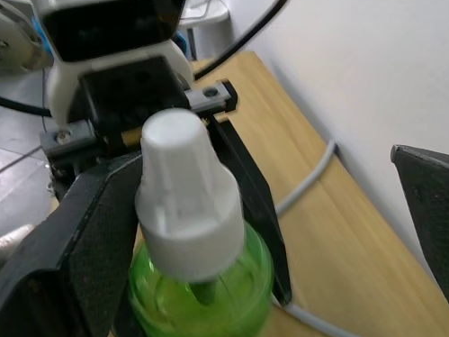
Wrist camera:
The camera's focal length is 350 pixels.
true length of the white ribbed cap: 4.3 cm.
the white ribbed cap width (real): 2.5 cm.
